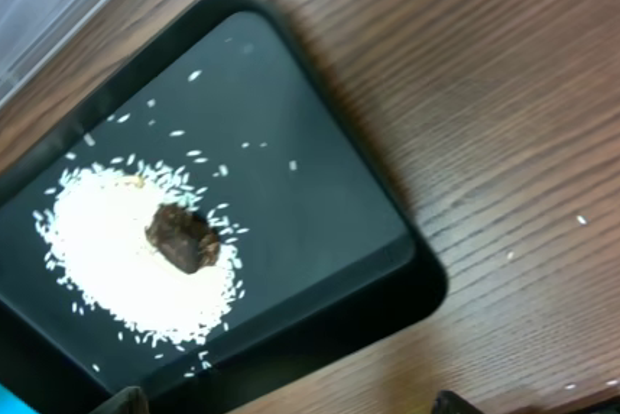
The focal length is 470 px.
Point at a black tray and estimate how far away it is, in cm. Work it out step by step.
Location: (343, 274)
Endpoints: (58, 125), (284, 384)
Size in pixels = √((284 − 58)² + (384 − 125)²) = 344 px
Real size ≈ 19.6 cm
Distance from the camera = focal length × real size / size in pixels = 470 × 19.6 / 344 = 26.8 cm
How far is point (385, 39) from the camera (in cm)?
22.1
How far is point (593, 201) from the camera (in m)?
0.254
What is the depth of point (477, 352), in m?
0.311
